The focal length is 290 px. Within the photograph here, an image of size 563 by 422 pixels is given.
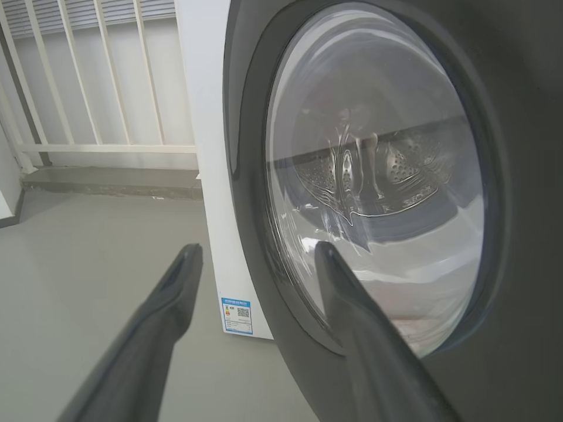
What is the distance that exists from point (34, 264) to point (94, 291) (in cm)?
34.3

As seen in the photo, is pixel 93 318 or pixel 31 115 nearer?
pixel 93 318

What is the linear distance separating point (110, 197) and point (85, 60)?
25.27 inches

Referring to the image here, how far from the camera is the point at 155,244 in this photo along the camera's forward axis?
3.451ft

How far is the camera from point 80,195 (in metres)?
1.473

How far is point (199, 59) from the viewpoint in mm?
426

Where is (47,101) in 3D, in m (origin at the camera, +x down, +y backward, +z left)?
(-0.555, -1.341, 1.171)

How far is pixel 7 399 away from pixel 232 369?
49.3 centimetres

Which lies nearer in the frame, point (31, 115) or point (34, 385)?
point (34, 385)

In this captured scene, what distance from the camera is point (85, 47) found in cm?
120.6

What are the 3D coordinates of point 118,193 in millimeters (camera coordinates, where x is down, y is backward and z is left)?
(-88, -1409, 837)

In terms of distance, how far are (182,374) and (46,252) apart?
0.823m

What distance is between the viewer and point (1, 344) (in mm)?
643

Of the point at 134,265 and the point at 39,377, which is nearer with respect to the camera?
the point at 39,377

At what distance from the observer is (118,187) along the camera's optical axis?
1.369 metres

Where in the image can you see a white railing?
[84,90]

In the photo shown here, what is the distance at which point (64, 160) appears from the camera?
1.500 meters

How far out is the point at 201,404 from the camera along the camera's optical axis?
0.547m
